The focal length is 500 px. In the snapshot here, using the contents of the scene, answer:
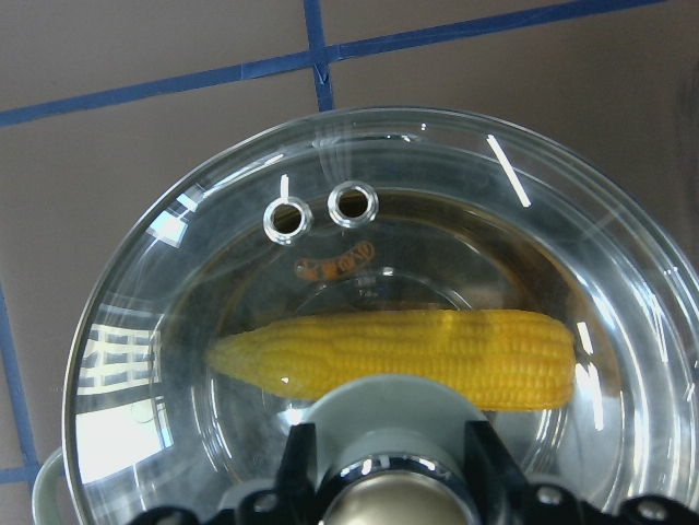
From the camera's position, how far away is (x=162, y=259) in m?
0.198

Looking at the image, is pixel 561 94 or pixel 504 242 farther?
pixel 561 94

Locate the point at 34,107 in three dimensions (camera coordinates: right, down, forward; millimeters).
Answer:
(-210, -99, 327)

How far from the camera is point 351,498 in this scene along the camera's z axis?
0.423 ft

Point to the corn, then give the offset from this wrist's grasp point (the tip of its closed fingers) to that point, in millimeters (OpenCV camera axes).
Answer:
(437, 350), offset (26, -18, 71)

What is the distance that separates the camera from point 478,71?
0.312 meters

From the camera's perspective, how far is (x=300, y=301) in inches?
10.89

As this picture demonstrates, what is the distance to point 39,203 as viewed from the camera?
1.086 ft

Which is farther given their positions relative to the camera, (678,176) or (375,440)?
(678,176)

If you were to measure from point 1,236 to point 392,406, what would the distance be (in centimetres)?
31.1

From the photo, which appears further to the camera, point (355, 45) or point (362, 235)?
point (355, 45)

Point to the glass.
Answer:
(546, 219)

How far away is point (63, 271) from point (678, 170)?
0.398 meters

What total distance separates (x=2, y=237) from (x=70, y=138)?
0.081 metres

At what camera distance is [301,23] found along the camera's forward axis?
31.6 cm

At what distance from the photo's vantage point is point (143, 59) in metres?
0.322

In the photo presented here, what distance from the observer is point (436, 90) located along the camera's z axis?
314 mm

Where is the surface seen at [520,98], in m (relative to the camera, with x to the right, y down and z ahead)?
(0.102, -0.099, 0.312)

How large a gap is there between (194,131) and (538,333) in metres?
0.238
